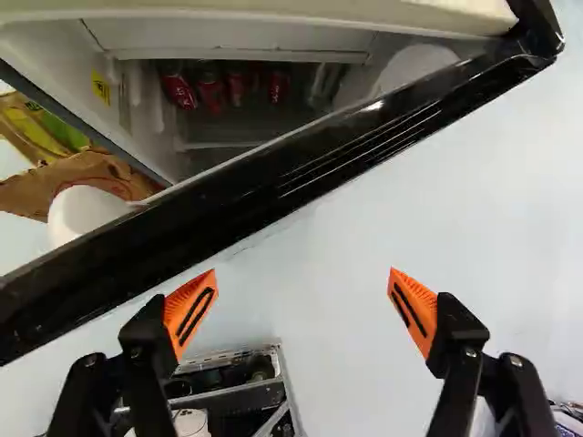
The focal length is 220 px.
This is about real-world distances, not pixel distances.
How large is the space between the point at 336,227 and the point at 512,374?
889 millimetres

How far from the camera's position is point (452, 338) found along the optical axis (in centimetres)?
11.0

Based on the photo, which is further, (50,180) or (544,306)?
(544,306)

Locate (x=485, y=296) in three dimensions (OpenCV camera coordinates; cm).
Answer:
(95.8, 35.7, 111.5)

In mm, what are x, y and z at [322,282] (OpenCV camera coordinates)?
(98, 238, 940)

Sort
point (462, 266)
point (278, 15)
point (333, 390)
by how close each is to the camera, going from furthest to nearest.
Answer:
point (462, 266) → point (333, 390) → point (278, 15)

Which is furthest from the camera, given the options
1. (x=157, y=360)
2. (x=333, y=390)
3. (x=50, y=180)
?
(x=333, y=390)

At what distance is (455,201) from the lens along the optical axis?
1110 mm

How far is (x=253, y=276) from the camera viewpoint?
882mm

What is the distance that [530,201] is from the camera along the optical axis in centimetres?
118.5

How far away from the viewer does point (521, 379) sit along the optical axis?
90 millimetres

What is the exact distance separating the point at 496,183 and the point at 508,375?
1.456 metres

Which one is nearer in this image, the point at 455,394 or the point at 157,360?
the point at 455,394

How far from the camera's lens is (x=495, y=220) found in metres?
1.157

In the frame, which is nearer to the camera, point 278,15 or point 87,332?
point 278,15

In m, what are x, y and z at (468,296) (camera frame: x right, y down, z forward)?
(0.854, 0.349, 1.094)

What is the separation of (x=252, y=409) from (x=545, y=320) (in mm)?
1654

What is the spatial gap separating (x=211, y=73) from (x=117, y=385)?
1.611 ft

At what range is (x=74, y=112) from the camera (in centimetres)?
21.8

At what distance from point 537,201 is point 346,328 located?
51.36 inches

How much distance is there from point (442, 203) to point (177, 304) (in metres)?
1.254

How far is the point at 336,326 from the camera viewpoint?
0.937 meters

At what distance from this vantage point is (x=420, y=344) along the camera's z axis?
132 mm
